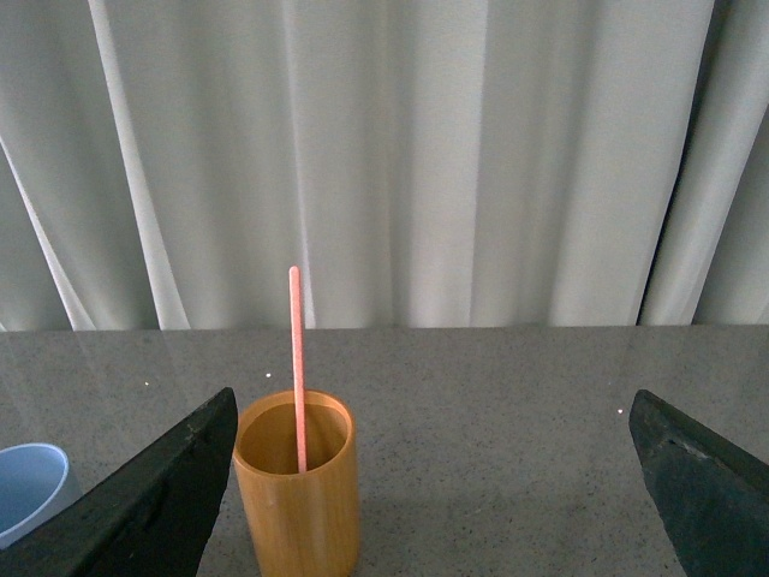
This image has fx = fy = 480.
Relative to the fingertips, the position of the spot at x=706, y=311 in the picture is higher.
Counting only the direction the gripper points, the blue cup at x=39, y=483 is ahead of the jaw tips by 14.5cm.
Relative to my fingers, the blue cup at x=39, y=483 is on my left.
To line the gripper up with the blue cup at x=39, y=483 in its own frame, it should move 25.2cm left and 21.2cm down.
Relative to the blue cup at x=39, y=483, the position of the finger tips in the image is higher.
